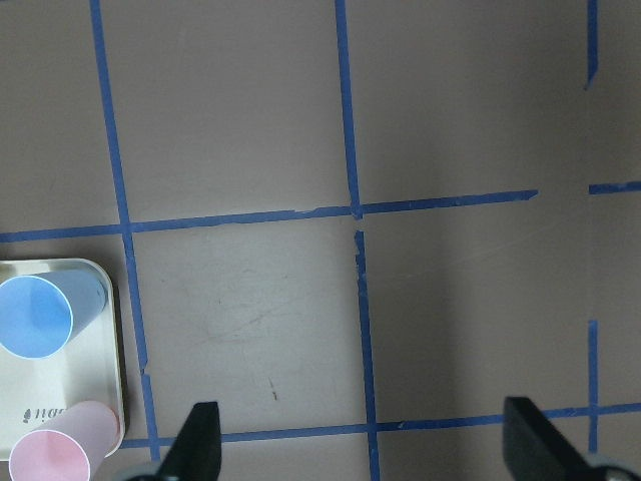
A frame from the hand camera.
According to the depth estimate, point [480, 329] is 0.49 metres from the camera.
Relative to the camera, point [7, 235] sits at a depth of 0.49 metres.
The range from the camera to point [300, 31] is 0.46 metres.
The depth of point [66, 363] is 0.50 metres.
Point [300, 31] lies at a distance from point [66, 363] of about 0.43 metres.
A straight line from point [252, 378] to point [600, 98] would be 0.46 metres long.
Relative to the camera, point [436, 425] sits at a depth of 0.51 metres.
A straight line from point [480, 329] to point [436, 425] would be 0.12 metres long.
